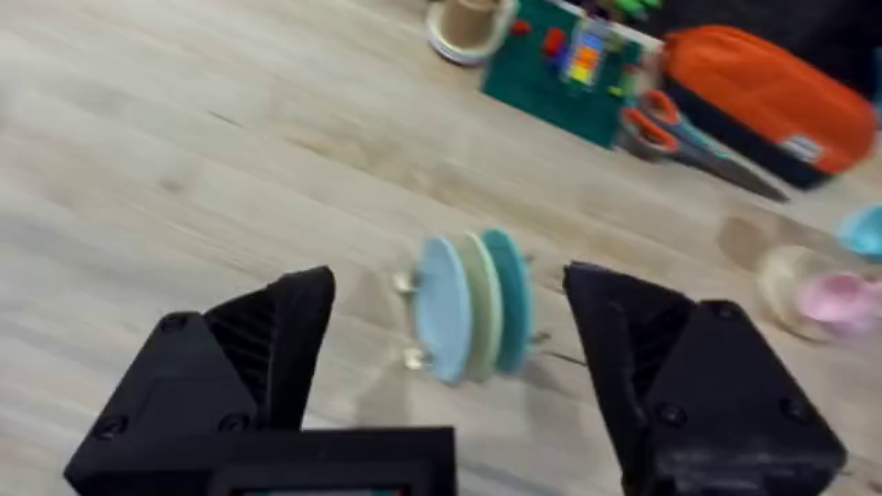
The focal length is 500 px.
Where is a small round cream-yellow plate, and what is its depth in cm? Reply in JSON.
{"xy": [483, 276], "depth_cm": 36.2}
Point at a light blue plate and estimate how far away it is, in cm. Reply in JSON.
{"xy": [443, 301], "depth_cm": 38.9}
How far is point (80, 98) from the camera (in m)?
0.480
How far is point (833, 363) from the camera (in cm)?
51.7
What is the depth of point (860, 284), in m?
0.460
